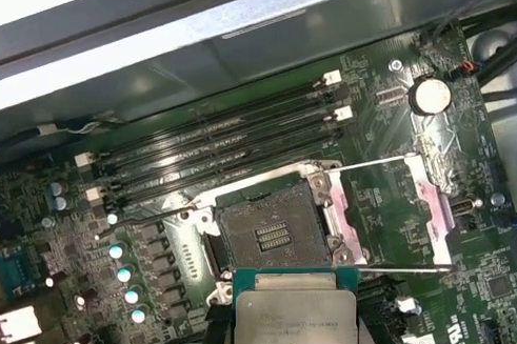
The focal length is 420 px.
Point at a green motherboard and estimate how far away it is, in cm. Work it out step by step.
Position in the image: (80, 199)
Endpoints: (63, 293), (506, 189)
Apparent size = √((506 - 63)² + (293 - 189)²) = 455 px
Actual size ≈ 28.1 cm
Distance from the camera = focal length · actual size / apparent size = 420 · 28.1 / 455 = 25.9 cm
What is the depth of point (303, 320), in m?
0.141
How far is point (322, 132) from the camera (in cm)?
24.7
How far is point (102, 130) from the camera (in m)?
0.250
